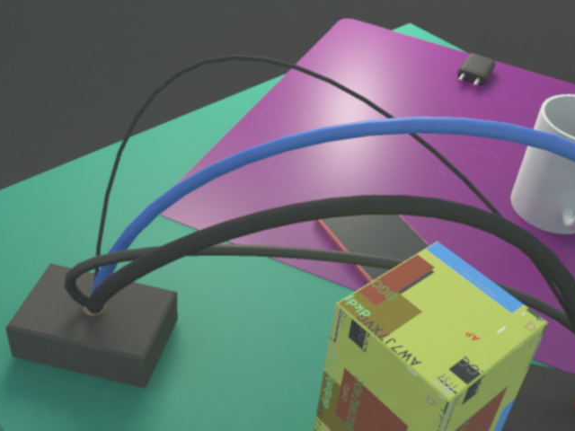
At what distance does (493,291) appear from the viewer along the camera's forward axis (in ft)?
1.22

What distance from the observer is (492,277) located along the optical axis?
68.4 centimetres

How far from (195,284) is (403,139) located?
0.31 meters

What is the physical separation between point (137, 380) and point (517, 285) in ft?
1.10

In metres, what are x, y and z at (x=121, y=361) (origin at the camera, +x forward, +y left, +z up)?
(0.552, 0.116, -0.103)

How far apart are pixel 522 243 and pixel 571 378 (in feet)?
0.48

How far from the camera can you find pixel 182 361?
1.934 feet

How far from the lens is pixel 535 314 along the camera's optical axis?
0.36 m

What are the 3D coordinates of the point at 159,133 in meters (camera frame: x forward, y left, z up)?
(0.811, 0.132, 0.085)

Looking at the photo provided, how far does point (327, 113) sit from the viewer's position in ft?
2.83

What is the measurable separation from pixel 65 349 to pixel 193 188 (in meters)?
0.15

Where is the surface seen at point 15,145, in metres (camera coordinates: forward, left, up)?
(2.303, 0.793, 0.203)

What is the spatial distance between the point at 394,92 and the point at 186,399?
487 mm

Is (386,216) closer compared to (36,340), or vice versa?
(36,340)

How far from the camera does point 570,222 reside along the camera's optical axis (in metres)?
0.70

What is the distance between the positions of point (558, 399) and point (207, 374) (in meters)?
0.25

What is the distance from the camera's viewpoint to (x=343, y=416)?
0.39 metres

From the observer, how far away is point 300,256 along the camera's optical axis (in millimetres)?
526

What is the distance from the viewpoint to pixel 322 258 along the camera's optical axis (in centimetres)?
52.6
